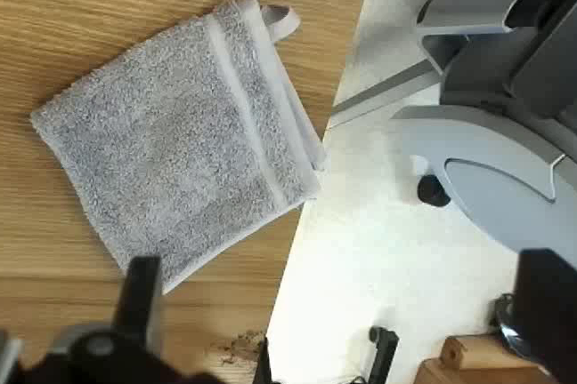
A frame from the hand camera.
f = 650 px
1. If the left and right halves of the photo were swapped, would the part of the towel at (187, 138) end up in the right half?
yes
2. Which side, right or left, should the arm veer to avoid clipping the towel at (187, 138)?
right
